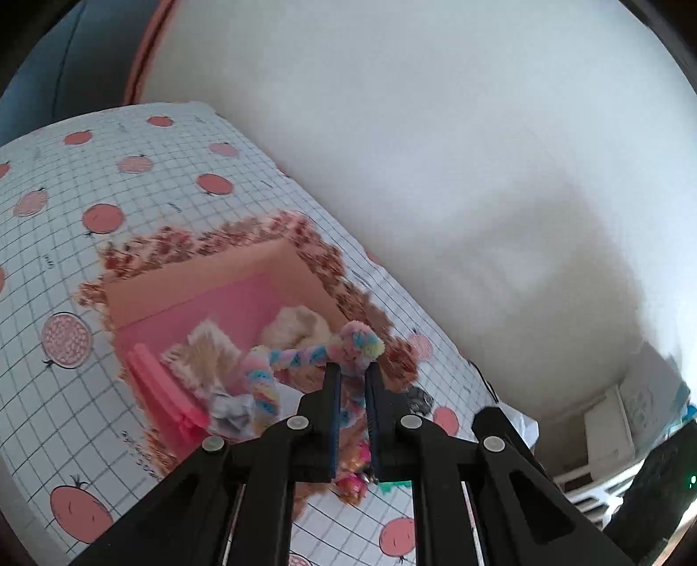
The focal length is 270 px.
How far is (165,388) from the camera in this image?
18.6 cm

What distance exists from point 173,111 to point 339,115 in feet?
1.49

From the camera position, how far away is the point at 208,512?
4.0 cm

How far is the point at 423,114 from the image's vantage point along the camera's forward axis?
395 millimetres

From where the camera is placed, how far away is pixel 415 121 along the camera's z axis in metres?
0.41

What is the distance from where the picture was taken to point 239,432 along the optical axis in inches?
6.93

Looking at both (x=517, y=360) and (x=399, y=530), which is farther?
(x=517, y=360)

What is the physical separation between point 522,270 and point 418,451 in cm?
53.1

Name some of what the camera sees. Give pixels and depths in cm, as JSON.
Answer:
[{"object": "crumpled white wad", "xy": [231, 408], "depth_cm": 17.8}, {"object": "fuzzy pastel twisted toy", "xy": [306, 355], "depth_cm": 12.8}, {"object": "pink bar", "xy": [160, 386], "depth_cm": 18.3}, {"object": "cream furry ball", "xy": [297, 329], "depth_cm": 28.8}, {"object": "open pink box", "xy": [209, 284], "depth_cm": 28.7}]

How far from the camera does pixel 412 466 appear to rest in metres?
0.06

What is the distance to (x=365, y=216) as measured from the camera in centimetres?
53.8

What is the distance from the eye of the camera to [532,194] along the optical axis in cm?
39.6

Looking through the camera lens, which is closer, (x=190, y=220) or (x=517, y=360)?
(x=190, y=220)

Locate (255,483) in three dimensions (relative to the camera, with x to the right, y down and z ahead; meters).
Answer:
(-0.023, 0.048, 0.050)

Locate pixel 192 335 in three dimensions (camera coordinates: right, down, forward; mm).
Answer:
(-154, 50, 232)

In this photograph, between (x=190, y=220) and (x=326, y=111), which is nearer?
(x=190, y=220)

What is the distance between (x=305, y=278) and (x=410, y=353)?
0.494 feet

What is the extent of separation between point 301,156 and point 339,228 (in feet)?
0.61
